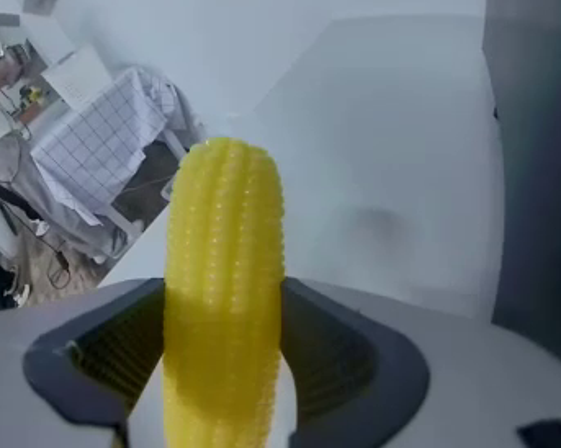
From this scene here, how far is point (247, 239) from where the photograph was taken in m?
0.10

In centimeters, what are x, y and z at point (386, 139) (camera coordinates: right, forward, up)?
(11.2, 24.4, 8.2)

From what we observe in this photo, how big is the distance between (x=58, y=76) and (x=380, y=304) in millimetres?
1254

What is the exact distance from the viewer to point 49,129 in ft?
2.32

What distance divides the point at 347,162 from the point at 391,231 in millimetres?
83

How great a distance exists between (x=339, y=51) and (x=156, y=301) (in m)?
0.46

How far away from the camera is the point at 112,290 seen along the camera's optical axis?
8.9 centimetres

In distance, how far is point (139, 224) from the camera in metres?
1.28

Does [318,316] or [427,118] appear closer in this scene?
[318,316]

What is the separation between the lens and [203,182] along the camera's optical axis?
0.10 metres

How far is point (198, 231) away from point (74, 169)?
1.04m

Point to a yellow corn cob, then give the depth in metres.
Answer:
[221,308], 0.102 metres

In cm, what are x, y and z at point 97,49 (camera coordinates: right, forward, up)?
(-108.5, 97.6, 102.0)

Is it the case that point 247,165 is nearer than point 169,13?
Yes

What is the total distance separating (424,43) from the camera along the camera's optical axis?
31.2cm

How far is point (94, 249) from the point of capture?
1.07m

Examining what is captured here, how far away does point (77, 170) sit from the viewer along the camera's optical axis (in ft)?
2.54

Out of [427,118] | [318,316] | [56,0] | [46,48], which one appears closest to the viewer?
[318,316]
